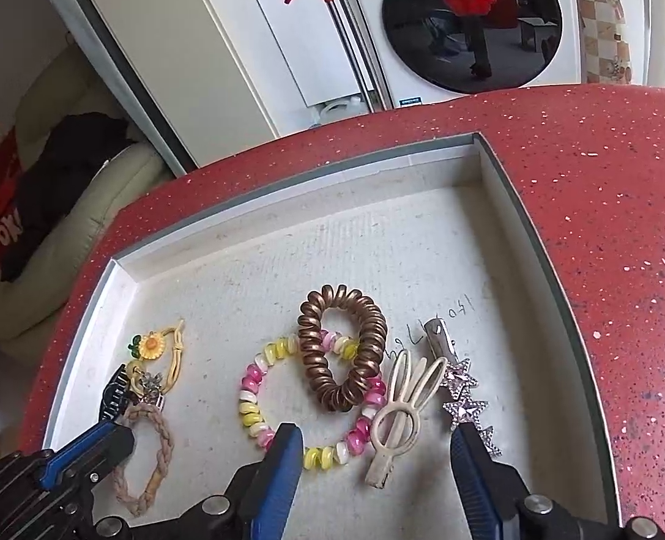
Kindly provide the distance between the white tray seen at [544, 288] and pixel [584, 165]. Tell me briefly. Best guess: 13.8 cm.
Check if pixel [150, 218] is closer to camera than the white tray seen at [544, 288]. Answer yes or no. No.
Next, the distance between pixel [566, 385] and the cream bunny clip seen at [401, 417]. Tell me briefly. Straight line: 6.4 cm.
